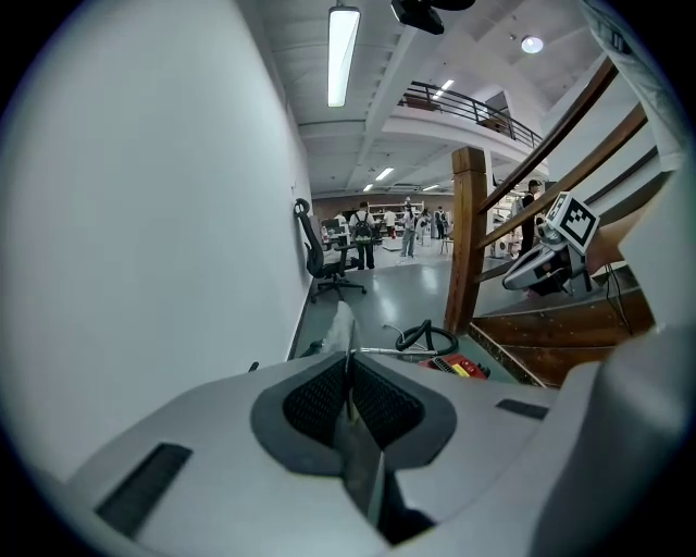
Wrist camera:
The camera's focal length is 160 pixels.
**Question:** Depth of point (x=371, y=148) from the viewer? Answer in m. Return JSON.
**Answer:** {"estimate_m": 3.04}

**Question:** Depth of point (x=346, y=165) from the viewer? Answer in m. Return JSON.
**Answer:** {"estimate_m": 3.87}

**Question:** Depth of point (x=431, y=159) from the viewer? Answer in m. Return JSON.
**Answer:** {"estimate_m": 3.31}

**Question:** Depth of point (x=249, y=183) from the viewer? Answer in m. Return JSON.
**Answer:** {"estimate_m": 0.66}

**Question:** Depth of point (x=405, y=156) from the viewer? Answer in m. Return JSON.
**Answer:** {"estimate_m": 3.35}

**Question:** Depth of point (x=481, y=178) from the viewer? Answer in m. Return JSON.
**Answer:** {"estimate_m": 0.70}

